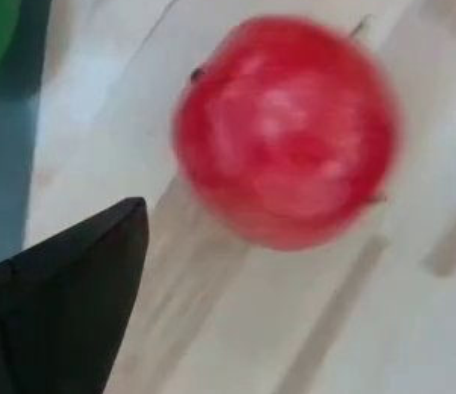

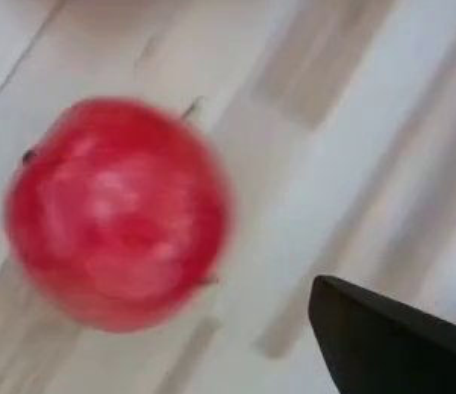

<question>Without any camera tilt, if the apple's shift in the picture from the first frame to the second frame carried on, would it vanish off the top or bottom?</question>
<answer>bottom</answer>
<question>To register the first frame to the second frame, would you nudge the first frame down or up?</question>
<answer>down</answer>
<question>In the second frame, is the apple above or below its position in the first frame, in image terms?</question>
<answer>below</answer>
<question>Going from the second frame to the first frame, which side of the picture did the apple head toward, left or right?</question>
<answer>right</answer>
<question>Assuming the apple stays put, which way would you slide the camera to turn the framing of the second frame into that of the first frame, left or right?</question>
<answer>left</answer>
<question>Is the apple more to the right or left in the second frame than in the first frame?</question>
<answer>left</answer>
